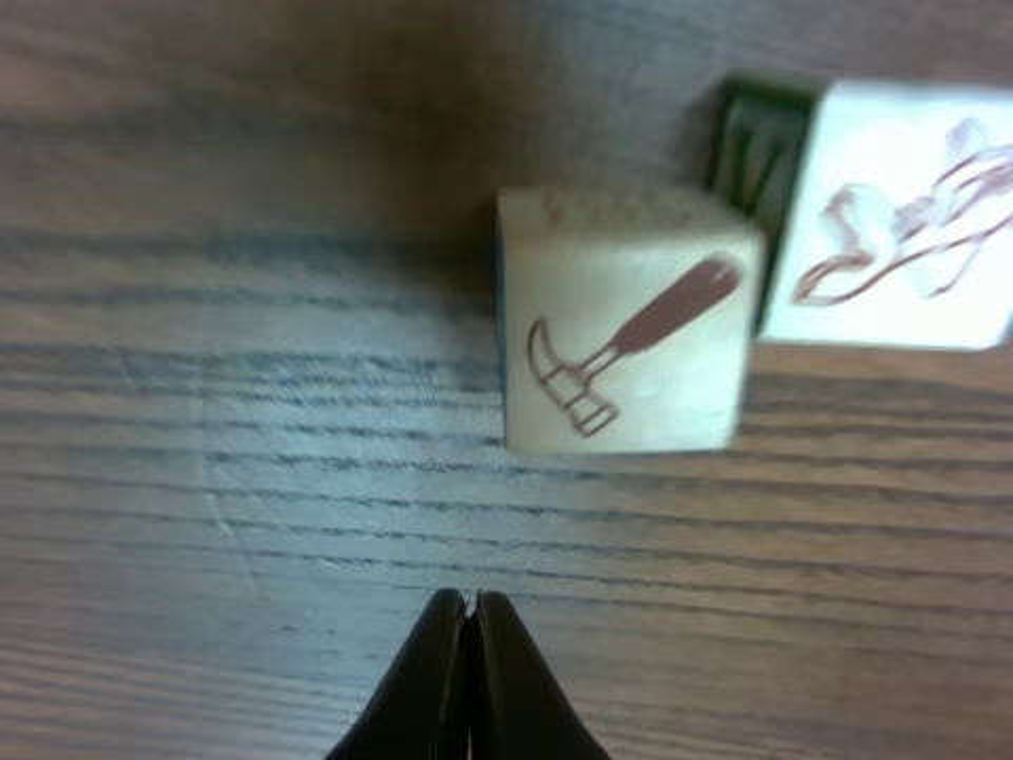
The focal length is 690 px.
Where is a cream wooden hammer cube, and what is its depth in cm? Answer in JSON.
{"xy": [629, 262], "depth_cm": 7.9}
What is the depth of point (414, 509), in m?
0.133
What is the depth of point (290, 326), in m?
0.116
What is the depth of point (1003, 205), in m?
0.076
